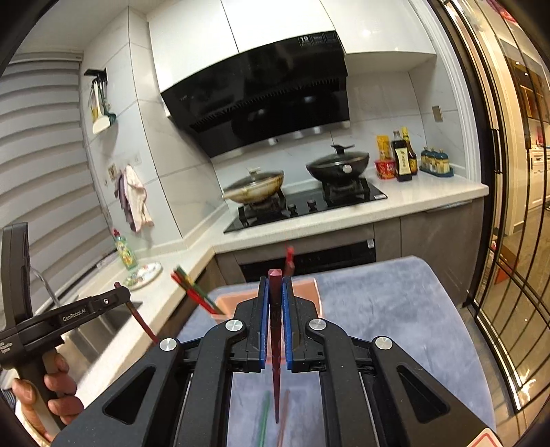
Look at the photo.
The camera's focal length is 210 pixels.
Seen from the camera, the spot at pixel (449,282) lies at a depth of eighty-three centimetres.
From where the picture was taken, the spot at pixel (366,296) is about forty-five centimetres away.
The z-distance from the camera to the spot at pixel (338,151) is ninety-three centimetres.
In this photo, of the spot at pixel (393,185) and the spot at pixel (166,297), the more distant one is the spot at pixel (393,185).
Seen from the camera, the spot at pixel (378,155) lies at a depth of one hundred seventeen centimetres.
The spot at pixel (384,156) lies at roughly one hundred twelve centimetres from the camera.
